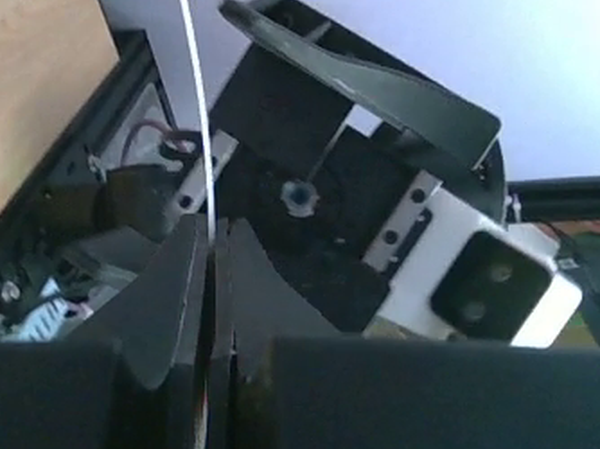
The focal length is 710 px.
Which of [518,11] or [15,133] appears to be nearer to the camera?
[15,133]

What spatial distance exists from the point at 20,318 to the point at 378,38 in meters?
0.488

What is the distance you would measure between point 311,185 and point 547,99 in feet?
1.976

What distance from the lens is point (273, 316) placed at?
90 millimetres

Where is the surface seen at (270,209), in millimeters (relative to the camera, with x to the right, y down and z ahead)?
(-13, -7, 299)

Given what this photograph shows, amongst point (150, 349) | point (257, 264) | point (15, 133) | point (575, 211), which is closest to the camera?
point (150, 349)

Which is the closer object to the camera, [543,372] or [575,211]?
[543,372]

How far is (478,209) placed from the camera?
0.335 metres

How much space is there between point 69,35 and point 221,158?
464 mm

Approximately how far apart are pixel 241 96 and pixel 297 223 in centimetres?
5.8

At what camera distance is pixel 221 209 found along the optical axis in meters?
0.300

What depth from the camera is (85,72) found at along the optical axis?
0.709 m

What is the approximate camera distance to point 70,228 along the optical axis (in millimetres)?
594

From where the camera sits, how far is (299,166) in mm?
284

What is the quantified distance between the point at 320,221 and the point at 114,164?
0.509 metres

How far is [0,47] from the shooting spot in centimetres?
57.2

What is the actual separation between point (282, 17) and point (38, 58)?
1.439 ft

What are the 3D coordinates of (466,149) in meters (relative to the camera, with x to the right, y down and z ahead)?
(0.062, -0.029, 0.274)

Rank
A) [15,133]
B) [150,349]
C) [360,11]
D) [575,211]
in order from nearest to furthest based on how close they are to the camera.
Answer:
1. [150,349]
2. [15,133]
3. [360,11]
4. [575,211]

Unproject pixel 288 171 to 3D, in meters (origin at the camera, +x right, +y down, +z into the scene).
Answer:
(-0.005, -0.022, 0.287)

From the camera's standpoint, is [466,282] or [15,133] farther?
[15,133]

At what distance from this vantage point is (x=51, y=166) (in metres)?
0.629

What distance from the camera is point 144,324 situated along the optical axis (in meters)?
0.086
